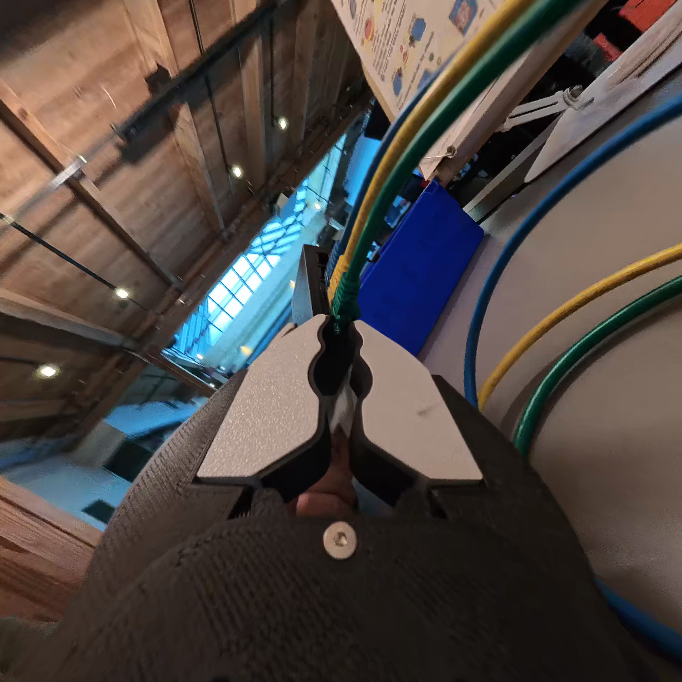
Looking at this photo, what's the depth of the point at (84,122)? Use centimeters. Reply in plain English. The z-distance from the camera to the point at (84,122) is 245.4 centimetres.
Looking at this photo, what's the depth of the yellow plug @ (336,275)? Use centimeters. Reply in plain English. The z-distance from the camera to the yellow plug @ (336,275) is 12.6 centimetres.
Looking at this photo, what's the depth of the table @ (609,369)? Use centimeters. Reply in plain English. The z-distance from the camera to the table @ (609,369) is 12.7 centimetres.
